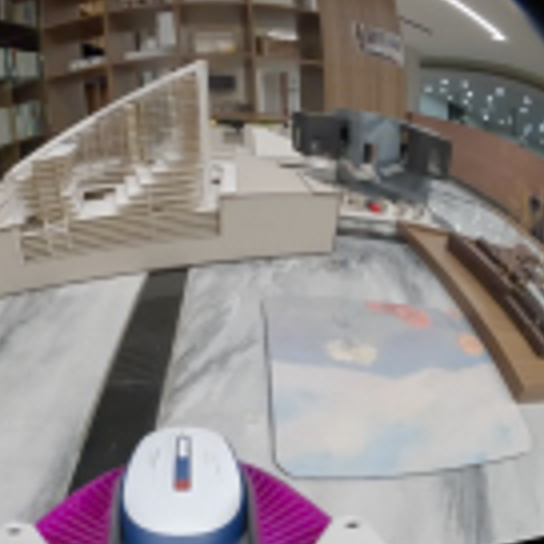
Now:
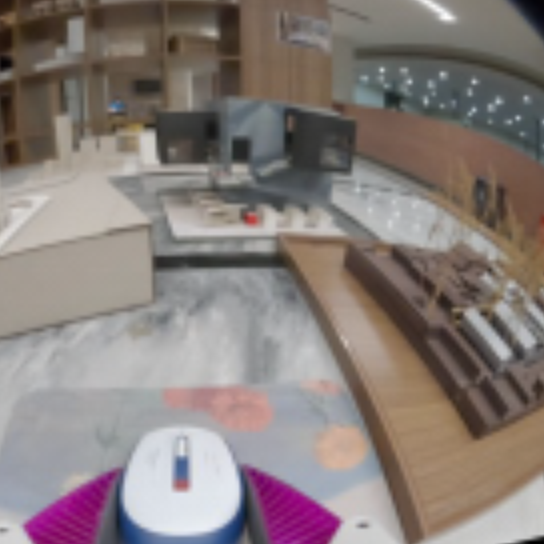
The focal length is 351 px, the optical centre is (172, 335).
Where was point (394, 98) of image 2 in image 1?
[456, 110]
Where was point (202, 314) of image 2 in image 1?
[366, 264]
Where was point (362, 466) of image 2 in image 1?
[482, 355]
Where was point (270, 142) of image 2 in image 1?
[389, 149]
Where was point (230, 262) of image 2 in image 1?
[369, 235]
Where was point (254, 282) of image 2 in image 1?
[391, 250]
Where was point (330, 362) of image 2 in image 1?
[451, 302]
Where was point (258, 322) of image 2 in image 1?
[404, 273]
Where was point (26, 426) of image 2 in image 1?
[278, 314]
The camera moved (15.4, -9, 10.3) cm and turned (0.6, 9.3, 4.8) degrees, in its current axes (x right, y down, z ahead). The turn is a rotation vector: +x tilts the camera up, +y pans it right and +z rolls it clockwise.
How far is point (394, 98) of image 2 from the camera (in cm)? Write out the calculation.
Match in image 1: (456, 110)
Lens distortion: too large to triangulate
Estimated depth ≈ 426.4 cm
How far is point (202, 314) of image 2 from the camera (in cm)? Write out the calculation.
Match in image 1: (366, 264)
Lens distortion: too large to triangulate
Estimated depth ≈ 35.3 cm
